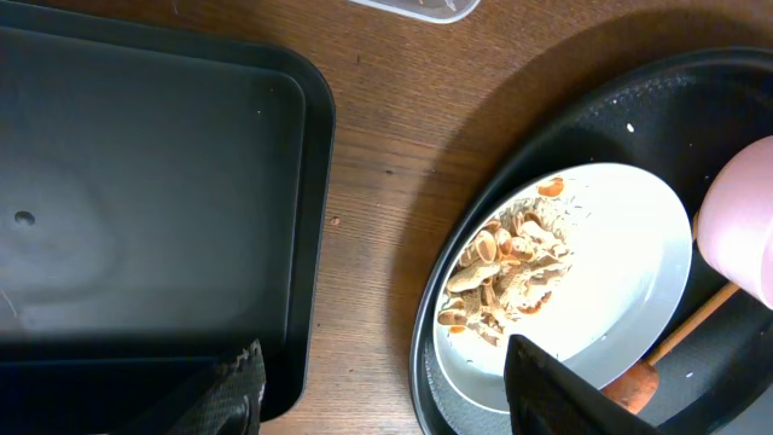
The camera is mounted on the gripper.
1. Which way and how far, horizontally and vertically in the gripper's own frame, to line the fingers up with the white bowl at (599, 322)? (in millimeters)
The gripper should go 160mm to the right and 127mm down.
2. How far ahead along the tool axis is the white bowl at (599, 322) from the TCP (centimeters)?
Close to 15.9cm.
